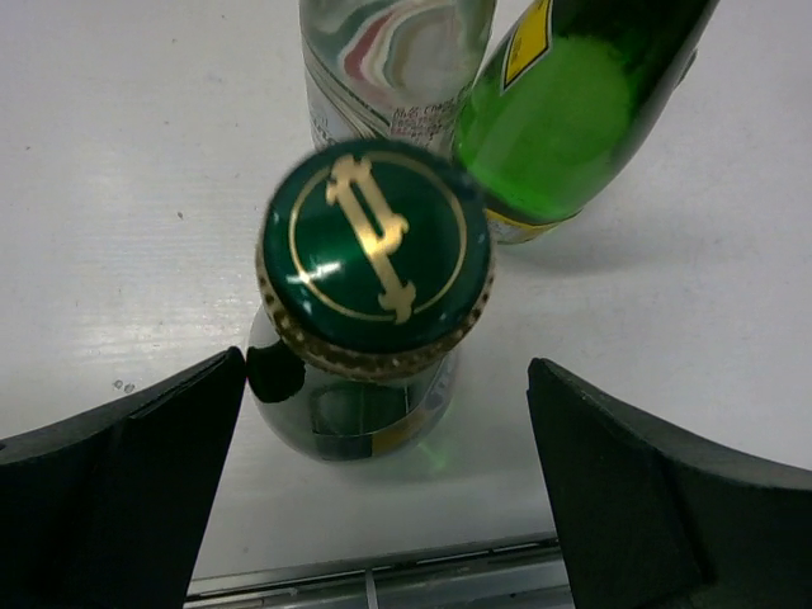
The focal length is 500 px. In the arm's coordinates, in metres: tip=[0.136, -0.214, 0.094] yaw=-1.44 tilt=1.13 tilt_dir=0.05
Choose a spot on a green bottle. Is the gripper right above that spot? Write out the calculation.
Green bottle: at (574, 89)
Where the gripper would land: (384, 366)
Error right in the picture ~ 0.052 m
Error up in the picture ~ 0.082 m
Picture right, in the arm's axes = (cos(yaw), sin(yaw)) = (cos(-1.44), sin(-1.44)) = (0.130, -0.991)
Picture up, in the arm's axes = (-sin(yaw), cos(yaw)) = (0.991, 0.130)
Move = error right * picture right + error up * picture up = 0.052 * (0.130, -0.991) + 0.082 * (0.991, 0.130) = (0.088, -0.041) m
Target = tip + move = (0.136, -0.214) + (0.088, -0.041) = (0.224, -0.255) m
Distance to move = sqrt(0.088**2 + (-0.041)**2) = 0.097 m
Lined up (within 0.02 m)? 0.097 >= 0.02, so no
